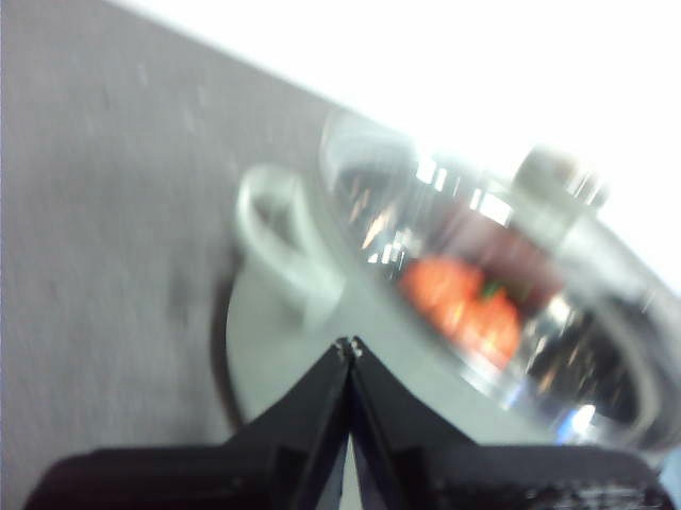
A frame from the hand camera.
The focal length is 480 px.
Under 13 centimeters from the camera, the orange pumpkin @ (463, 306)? no
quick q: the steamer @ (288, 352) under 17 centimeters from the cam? no
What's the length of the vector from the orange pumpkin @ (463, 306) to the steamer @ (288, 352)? 11.5 centimeters
